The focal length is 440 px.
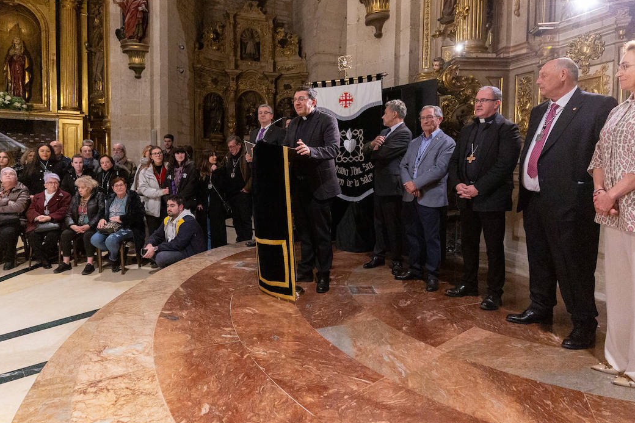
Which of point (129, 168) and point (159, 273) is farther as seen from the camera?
point (129, 168)

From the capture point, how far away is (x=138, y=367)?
2091 millimetres

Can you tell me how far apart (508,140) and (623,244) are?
1.13 m

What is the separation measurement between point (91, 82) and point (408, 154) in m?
10.1

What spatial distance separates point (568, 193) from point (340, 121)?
3351 millimetres

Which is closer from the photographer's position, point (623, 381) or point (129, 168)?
point (623, 381)

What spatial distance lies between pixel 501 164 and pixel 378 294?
1254 millimetres

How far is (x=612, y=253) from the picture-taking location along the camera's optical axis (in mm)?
2224

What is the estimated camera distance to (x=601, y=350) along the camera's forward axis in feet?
8.22

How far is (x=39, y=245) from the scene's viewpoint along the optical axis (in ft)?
17.1

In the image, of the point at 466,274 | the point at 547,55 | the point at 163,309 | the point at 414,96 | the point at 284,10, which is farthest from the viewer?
the point at 284,10

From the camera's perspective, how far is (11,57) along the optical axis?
1013 cm

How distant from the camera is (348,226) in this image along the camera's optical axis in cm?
506

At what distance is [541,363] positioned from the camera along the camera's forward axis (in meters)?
2.30

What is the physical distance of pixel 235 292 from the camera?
3316 mm

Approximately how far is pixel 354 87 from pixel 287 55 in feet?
28.1

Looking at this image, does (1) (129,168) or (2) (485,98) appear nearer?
(2) (485,98)

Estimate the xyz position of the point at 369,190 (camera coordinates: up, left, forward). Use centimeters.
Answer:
(24, -58, 506)

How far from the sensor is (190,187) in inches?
212

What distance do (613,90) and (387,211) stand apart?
2.07 m

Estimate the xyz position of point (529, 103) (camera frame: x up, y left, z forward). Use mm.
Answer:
(1124, -2178, 4675)

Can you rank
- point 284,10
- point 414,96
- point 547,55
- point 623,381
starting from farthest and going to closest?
point 284,10, point 414,96, point 547,55, point 623,381

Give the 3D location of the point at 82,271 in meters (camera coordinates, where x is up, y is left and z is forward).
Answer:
(-0.71, 2.81, 5.12)
